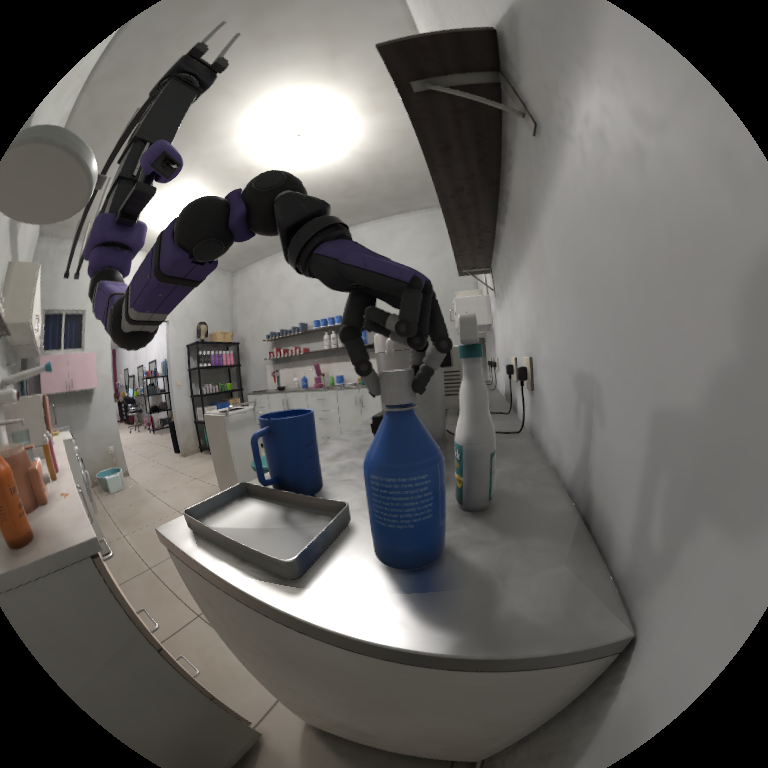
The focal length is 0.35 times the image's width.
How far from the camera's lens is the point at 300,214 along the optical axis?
195mm

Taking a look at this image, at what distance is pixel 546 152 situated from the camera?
20.6cm

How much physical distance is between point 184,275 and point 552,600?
1.582 ft

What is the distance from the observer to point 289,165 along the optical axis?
6.210 feet

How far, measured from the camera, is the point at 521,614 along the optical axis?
14.0 cm

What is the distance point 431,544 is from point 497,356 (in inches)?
59.27

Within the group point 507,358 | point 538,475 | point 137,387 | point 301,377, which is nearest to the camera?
point 538,475

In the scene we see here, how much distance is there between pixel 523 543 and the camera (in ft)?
0.77

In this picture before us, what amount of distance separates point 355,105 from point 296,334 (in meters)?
3.02

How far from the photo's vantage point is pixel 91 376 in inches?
69.14

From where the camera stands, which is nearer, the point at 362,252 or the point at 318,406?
the point at 362,252

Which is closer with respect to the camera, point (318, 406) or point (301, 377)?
point (318, 406)

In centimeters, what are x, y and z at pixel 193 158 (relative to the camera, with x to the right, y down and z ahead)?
(-171.9, -203.4, 134.6)

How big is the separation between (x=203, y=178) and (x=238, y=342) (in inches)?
111.22

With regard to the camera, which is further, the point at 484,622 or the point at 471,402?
the point at 471,402

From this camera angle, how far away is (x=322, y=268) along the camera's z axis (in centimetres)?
20.3

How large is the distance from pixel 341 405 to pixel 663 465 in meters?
3.13

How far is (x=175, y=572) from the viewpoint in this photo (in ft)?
3.14

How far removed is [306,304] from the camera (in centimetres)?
375.8

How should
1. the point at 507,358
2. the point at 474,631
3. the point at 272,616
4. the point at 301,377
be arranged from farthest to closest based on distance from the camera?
the point at 301,377, the point at 507,358, the point at 272,616, the point at 474,631

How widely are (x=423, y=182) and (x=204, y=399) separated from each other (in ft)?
14.56

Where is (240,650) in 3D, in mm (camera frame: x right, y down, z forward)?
(-248, 461, 246)

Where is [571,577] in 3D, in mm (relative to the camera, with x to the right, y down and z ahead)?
(176, 182, 160)
